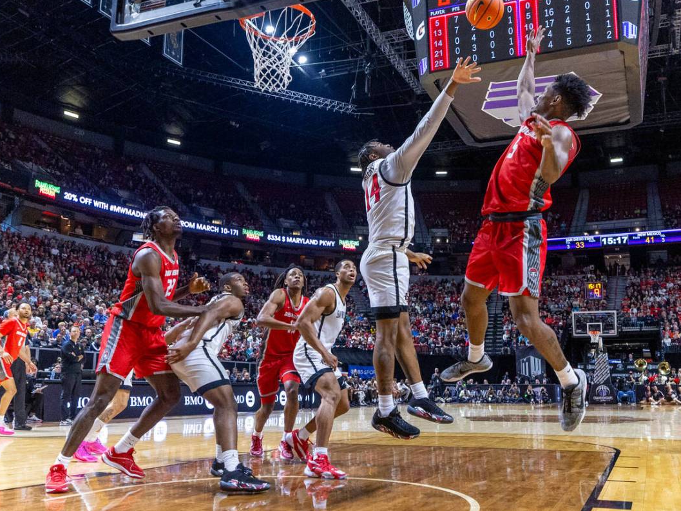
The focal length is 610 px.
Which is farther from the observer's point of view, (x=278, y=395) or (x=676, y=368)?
(x=676, y=368)

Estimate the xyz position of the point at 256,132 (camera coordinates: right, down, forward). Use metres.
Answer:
(-4.30, -6.32, 31.24)

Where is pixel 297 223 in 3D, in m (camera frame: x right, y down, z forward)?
(-2.42, -1.80, 34.08)

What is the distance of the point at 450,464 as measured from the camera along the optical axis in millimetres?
6195

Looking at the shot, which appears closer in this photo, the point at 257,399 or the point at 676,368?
the point at 257,399

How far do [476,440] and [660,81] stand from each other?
780 inches

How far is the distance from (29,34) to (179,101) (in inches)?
275

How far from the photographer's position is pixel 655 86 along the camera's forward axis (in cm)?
2435

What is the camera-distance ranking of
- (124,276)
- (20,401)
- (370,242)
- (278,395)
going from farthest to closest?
(124,276) > (278,395) > (20,401) > (370,242)

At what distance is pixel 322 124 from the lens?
98.6 ft

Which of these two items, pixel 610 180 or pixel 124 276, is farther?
pixel 610 180

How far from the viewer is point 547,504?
4138 mm

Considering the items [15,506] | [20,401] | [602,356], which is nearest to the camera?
[15,506]

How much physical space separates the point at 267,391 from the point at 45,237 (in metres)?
20.9

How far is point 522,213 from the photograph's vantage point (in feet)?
14.3

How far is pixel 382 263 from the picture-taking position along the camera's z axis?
487 cm

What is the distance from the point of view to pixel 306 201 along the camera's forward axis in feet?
116

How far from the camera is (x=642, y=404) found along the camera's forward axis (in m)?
21.3

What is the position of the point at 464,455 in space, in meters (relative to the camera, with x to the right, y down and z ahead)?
(1.43, 2.31, 7.04)

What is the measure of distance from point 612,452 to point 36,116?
1088 inches

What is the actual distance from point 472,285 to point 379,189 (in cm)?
109

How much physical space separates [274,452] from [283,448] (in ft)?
2.46

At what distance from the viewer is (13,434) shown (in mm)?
9472
